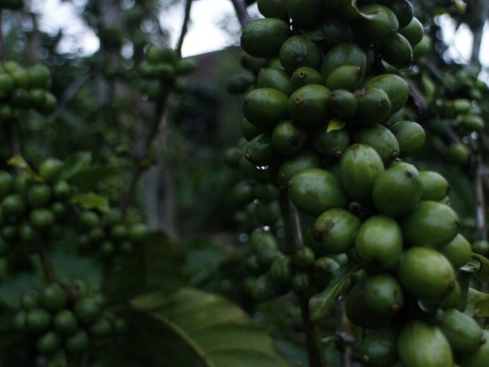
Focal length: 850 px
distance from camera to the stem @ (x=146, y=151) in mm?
approximately 407 millimeters
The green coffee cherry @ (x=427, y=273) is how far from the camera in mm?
approximately 231 millimeters
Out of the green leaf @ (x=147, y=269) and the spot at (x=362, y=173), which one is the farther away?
the green leaf @ (x=147, y=269)
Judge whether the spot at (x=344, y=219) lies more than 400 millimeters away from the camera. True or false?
false
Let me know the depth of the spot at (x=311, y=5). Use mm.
approximately 260 millimeters
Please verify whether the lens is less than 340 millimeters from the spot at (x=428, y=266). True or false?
true
